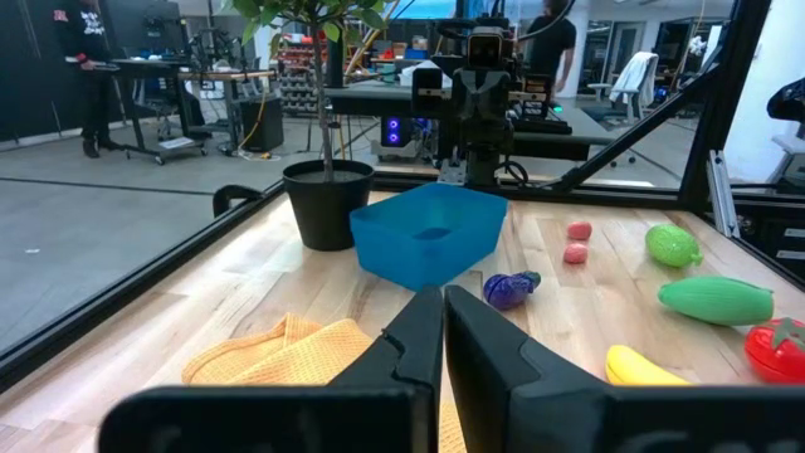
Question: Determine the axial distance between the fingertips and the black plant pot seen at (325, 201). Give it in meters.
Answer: Projected onto the approach axis, the distance from the fingertips to the black plant pot seen at (325, 201) comes to 0.419 m.

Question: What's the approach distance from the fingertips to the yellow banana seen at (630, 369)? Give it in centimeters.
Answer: To be level with the yellow banana seen at (630, 369), the gripper must still advance 16.3 cm.

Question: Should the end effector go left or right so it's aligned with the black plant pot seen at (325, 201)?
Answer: Compared with the jaws, the black plant pot seen at (325, 201) is off to the left.

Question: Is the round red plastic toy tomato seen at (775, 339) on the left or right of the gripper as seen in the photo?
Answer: Measured against the claw, the round red plastic toy tomato seen at (775, 339) lies right.

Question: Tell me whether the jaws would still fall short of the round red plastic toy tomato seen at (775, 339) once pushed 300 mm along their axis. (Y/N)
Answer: N.

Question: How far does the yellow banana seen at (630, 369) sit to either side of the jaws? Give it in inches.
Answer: Measured left/right from the fingertips, the yellow banana seen at (630, 369) sits 6.5 in right.

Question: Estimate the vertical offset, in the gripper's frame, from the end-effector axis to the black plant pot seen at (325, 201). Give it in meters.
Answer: The TCP, moving up or down in the gripper frame to center on the black plant pot seen at (325, 201), needs to go 0.092 m down.

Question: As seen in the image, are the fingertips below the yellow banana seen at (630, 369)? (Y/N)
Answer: N.

